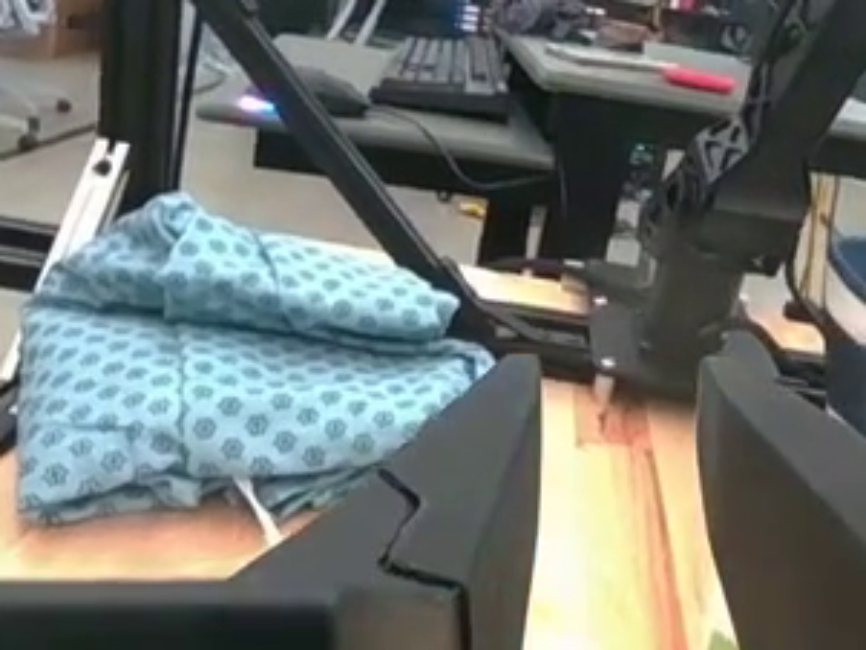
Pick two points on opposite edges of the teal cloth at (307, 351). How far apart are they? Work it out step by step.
Physical size ≈ 23.1 cm
Edge pixels: (20, 359), (481, 347)
Size in the image = √((481 − 20)² + (359 − 347)²) = 461 px
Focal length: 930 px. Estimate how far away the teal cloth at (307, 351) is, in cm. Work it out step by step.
Depth = focal length × physical size ÷ size in the image = 930 × 23.1 ÷ 461 = 46.6 cm
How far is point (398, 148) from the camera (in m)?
0.904
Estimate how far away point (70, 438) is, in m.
0.393
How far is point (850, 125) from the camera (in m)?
0.998
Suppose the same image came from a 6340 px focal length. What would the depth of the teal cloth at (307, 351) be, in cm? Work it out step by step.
Depth = focal length × physical size ÷ size in the image = 6340 × 23.1 ÷ 461 = 317.7 cm
